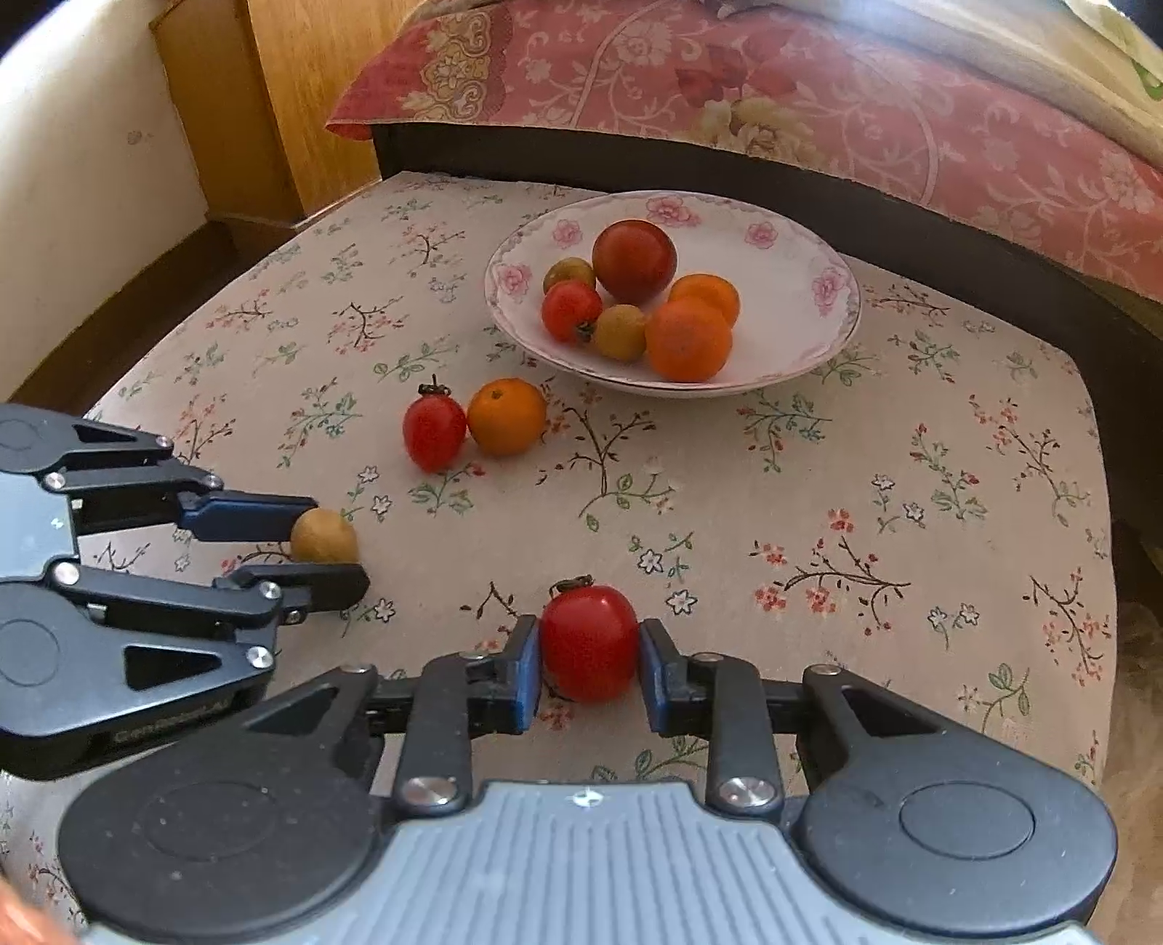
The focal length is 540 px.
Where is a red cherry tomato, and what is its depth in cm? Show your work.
Location: (434, 421)
Opposite edges: (415, 462), (451, 397)
Size in the image = sqrt((451 - 415)^2 + (462 - 397)^2) = 74 px
True size: about 2.9 cm
Distance = focal length * true size / size in the image = 540 * 2.9 / 74 = 21.2 cm
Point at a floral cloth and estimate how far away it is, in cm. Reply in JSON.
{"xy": [898, 513], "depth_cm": 18.7}
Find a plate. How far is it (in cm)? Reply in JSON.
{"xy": [797, 286], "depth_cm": 25.1}
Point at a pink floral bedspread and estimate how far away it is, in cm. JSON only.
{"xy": [785, 86], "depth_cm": 24.0}
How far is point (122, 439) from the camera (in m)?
0.133
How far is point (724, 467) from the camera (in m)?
0.207
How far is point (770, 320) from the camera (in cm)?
24.7
